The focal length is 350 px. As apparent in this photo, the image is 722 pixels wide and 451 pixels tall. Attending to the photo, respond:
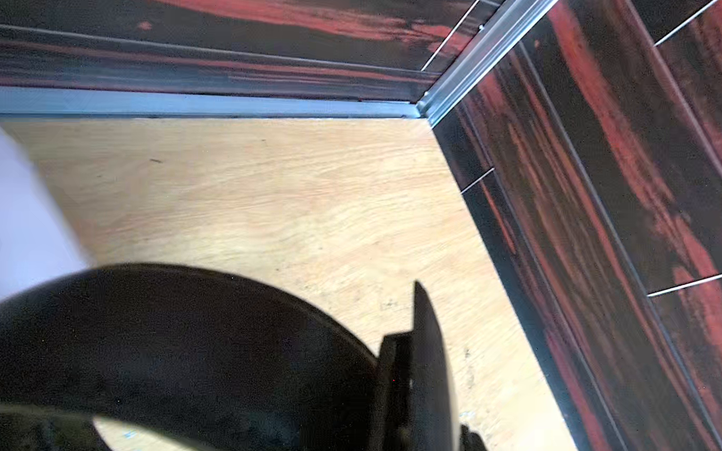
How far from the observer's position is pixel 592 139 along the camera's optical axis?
0.399 meters

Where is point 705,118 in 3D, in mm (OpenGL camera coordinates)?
(337, 98, -317)

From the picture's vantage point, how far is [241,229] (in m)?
0.333

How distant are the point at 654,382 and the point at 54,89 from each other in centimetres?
65.1

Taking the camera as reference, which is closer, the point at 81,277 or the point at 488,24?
the point at 81,277

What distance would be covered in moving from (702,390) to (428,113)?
484mm

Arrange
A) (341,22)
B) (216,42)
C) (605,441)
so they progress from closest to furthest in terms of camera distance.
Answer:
(216,42) → (341,22) → (605,441)

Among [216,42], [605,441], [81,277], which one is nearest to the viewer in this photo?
[81,277]

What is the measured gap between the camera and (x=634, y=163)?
0.368 meters

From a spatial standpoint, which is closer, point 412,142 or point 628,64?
point 628,64

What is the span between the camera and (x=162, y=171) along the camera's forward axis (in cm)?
32.2

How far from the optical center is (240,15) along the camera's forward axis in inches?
12.87

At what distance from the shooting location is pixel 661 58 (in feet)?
1.114

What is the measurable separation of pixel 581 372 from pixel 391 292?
29.8 centimetres

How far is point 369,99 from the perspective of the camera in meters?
0.507

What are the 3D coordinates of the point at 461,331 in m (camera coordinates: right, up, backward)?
(0.125, -0.122, -0.414)

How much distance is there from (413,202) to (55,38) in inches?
13.69

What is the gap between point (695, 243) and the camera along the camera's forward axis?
33.1cm

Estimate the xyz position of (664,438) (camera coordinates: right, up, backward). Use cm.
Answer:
(37.0, -24.1, -37.2)

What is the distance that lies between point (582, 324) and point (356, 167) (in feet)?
1.161

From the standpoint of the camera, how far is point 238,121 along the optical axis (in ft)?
1.245

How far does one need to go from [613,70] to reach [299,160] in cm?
35.7

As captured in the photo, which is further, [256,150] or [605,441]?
[605,441]
